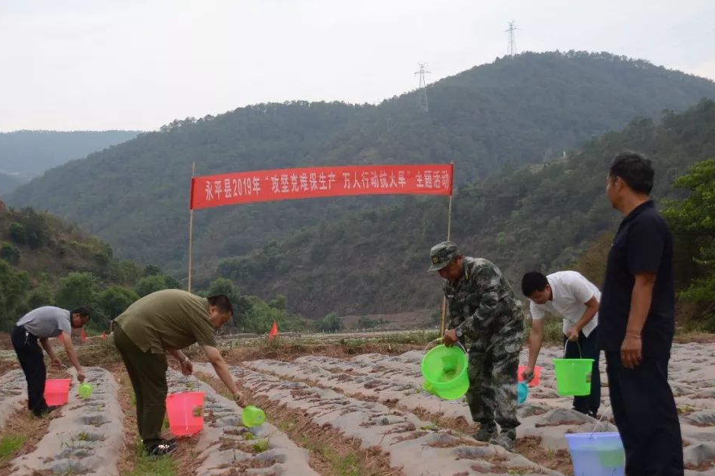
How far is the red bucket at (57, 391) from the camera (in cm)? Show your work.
Endpoints: (56, 378), (56, 407)
True size ≈ 31.5 cm
Size in the image = 407 - 378 = 29 px
Focal length ≈ 730 px
Depth = focal length · true size / size in the image = 730 · 31.5 / 29 = 792.9 cm
